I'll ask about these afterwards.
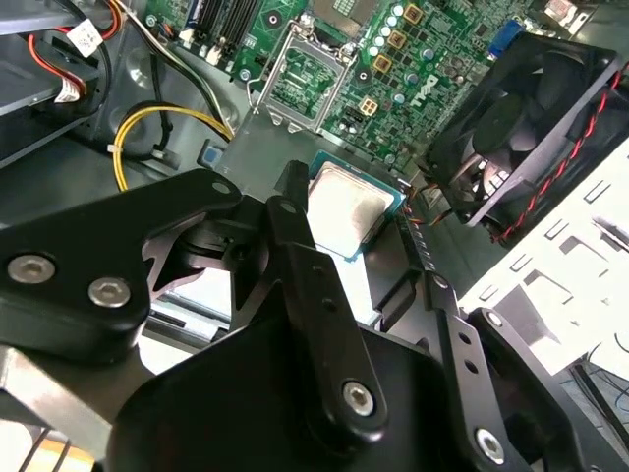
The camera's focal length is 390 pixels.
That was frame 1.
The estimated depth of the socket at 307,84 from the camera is 29.2 cm.
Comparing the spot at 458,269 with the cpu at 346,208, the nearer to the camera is the cpu at 346,208.
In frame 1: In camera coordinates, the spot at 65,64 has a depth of 27.4 cm.
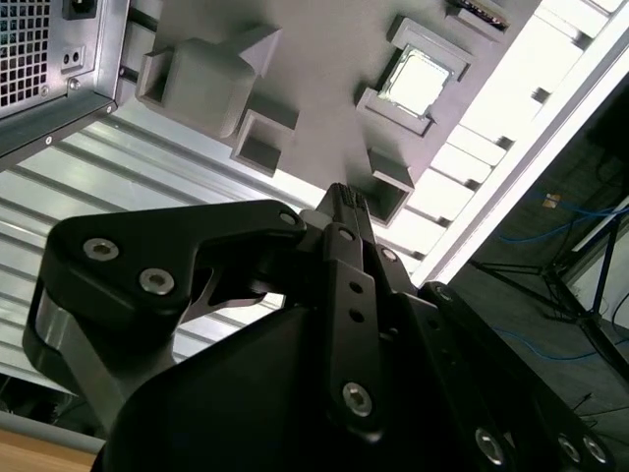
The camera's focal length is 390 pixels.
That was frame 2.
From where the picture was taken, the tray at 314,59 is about 26.7 cm away.
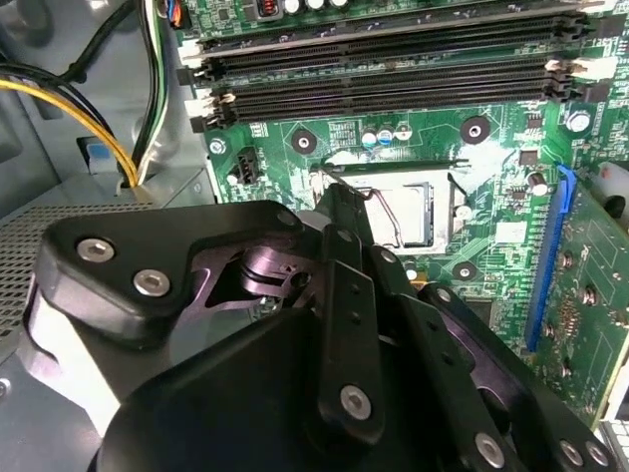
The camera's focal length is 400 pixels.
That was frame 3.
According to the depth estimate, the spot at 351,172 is 18.6 cm from the camera.
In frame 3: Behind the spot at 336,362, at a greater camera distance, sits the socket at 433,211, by 11.9 cm.
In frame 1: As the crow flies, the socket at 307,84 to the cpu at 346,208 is 17.7 cm.
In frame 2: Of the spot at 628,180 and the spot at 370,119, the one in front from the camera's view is the spot at 370,119.
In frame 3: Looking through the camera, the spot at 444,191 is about 18.3 cm away.
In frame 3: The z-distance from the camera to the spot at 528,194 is 17.9 cm.
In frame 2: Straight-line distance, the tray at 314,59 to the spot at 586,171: 126.1 cm.
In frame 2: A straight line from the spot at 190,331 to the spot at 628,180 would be 137.1 cm long.
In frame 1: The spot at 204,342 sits 22.3 cm from the camera.
